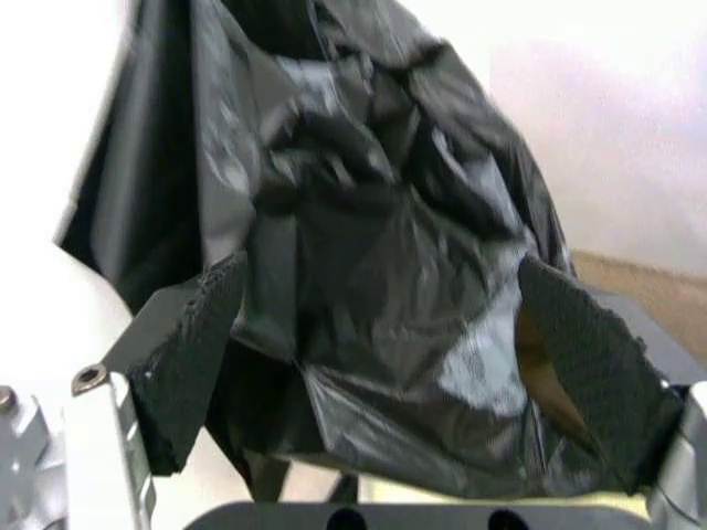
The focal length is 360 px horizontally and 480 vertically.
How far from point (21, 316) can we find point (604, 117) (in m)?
0.737

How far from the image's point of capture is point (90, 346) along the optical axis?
246 millimetres

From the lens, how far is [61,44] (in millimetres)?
209

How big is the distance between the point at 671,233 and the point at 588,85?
9.26 inches

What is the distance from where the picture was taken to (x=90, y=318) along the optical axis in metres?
0.243

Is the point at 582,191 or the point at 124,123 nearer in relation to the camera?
the point at 124,123

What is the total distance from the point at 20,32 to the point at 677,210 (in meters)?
0.802

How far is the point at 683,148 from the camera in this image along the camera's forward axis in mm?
531

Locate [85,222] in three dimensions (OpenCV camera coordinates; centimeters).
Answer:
(-17.2, -2.2, 22.8)

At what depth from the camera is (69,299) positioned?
0.762 feet

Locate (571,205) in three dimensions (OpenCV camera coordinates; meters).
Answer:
(0.416, -0.088, 0.677)

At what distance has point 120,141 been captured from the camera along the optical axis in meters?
0.222

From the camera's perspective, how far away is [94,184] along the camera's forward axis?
228mm

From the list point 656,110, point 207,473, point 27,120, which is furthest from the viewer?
point 656,110

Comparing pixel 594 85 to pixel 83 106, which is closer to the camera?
pixel 83 106

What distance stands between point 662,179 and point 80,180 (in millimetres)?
751

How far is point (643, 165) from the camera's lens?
1.880 ft
